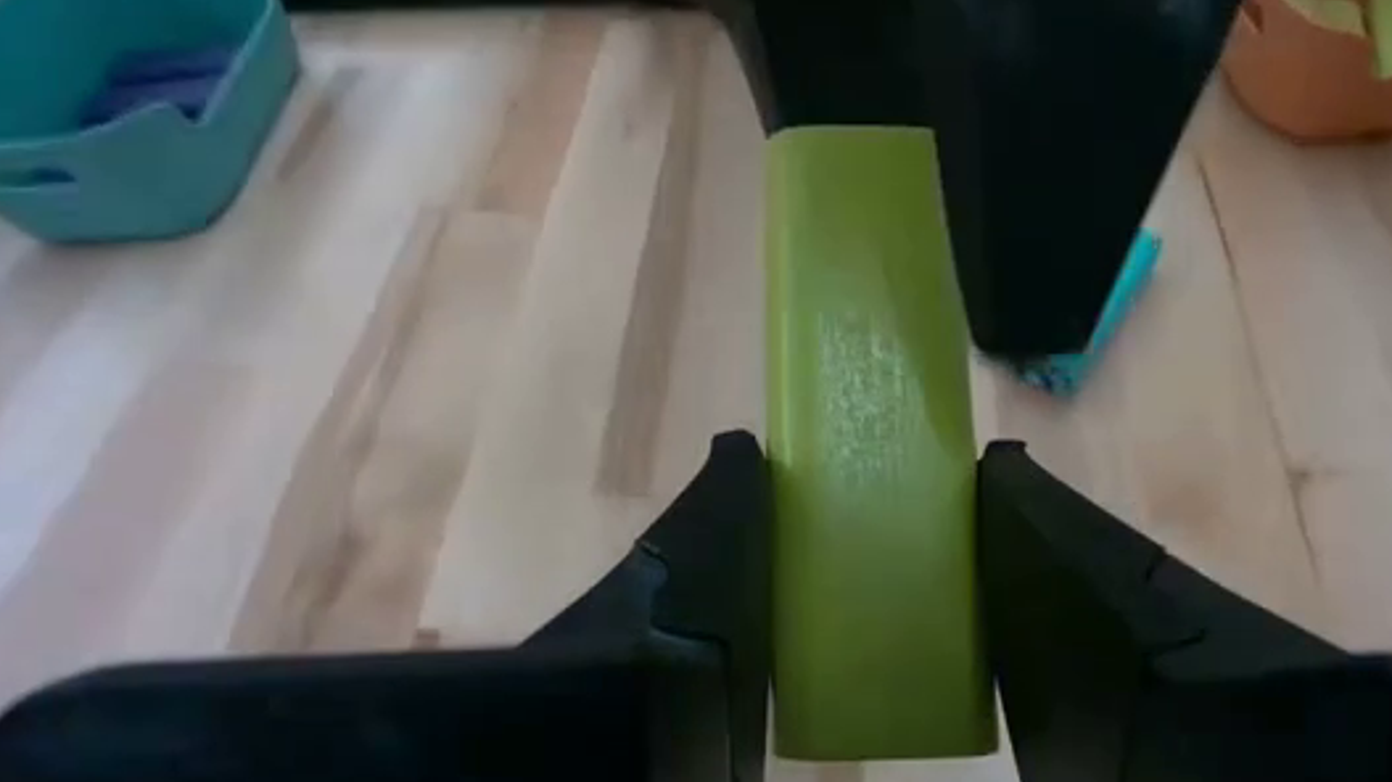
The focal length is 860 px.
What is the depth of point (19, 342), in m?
0.325
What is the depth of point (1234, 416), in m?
0.282
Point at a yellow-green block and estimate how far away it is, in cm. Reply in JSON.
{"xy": [883, 680], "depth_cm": 8.8}
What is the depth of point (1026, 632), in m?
0.080
